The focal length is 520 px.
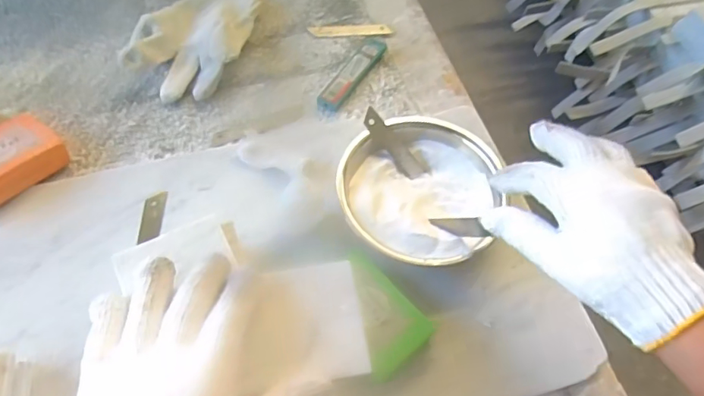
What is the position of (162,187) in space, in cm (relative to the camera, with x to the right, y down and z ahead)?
(-18.1, -1.1, 49.6)

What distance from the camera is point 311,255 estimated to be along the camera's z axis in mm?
433

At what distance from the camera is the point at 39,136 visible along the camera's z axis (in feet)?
1.574

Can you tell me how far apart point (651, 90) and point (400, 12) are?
0.982 m

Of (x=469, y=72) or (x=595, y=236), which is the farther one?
(x=469, y=72)

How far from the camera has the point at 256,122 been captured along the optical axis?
0.549 m

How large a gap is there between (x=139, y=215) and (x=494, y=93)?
5.340 ft

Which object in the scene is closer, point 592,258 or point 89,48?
point 592,258

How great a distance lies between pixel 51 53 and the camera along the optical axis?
23.01 inches

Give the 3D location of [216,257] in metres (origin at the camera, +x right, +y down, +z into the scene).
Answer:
(-0.092, 0.040, 0.350)

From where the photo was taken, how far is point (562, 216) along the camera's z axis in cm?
33.5

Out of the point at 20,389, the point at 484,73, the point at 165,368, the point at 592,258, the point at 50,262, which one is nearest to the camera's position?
the point at 165,368

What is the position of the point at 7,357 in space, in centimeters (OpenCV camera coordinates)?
(-24.8, 11.5, 37.3)

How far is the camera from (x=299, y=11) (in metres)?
0.639

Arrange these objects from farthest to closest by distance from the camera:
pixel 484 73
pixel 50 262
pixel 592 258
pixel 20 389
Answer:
1. pixel 484 73
2. pixel 50 262
3. pixel 20 389
4. pixel 592 258

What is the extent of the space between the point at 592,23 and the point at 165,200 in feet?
4.701

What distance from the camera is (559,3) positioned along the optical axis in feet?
5.125

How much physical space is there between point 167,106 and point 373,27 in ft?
0.858

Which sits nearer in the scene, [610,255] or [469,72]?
[610,255]

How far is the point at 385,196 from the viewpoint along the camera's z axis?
46.7 cm

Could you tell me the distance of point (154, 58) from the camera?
56.4 centimetres

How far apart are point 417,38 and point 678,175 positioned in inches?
42.93

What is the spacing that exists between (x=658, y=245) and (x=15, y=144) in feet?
1.723
